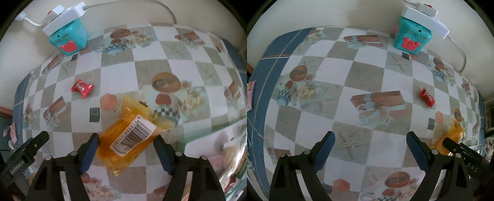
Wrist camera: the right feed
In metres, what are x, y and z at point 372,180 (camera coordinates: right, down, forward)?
(0.004, 0.128, 0.128)

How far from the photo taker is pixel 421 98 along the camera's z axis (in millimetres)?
175

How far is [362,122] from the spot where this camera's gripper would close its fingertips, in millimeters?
26

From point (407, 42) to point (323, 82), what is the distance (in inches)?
8.16

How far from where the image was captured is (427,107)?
0.18m

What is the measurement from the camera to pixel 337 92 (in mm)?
157

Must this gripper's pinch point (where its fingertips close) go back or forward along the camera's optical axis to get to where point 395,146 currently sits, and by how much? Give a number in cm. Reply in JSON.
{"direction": "forward", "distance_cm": 1.8}

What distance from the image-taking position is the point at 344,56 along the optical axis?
0.585 ft

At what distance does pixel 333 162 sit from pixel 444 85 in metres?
0.32

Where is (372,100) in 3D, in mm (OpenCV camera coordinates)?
(5, -9, 163)

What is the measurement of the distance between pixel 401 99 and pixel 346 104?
0.10 m

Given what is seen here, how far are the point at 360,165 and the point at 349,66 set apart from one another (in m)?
0.18

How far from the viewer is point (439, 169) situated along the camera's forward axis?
4.4 cm

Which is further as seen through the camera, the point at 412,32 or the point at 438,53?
the point at 438,53

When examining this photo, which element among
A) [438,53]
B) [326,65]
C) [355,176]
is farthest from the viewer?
[438,53]

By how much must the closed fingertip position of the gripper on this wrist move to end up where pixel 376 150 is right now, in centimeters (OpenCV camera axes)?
(1.0, 3.9, 1.2)

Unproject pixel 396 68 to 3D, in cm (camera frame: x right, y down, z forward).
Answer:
(5.7, -8.1, 18.8)

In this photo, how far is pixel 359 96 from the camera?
161 mm

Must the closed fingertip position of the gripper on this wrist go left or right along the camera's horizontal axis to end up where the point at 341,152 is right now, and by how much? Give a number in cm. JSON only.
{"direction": "left", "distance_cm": 4.6}

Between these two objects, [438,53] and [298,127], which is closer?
[298,127]

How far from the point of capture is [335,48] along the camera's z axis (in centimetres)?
18.2

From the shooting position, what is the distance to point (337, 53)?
17.9cm

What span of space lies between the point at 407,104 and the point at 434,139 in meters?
0.10

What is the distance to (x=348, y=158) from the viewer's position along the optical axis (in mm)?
134

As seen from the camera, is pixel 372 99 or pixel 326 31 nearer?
pixel 372 99

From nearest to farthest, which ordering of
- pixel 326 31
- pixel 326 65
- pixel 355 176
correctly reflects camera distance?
pixel 355 176 < pixel 326 65 < pixel 326 31

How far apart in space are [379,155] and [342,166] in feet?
0.21
